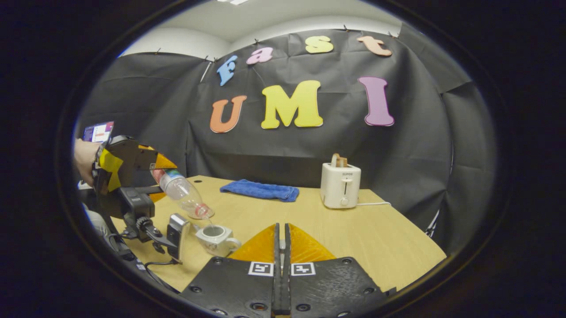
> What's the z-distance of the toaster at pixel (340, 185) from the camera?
Relative to the camera, the toaster at pixel (340, 185) sits at a depth of 43.6 centimetres.
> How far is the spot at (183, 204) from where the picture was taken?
From where the picture was taken, the spot at (183, 204) is about 19.9 centimetres away.
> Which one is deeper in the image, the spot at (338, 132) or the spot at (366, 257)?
Comparing the spot at (366, 257) with the spot at (338, 132), the object at greater depth is the spot at (338, 132).
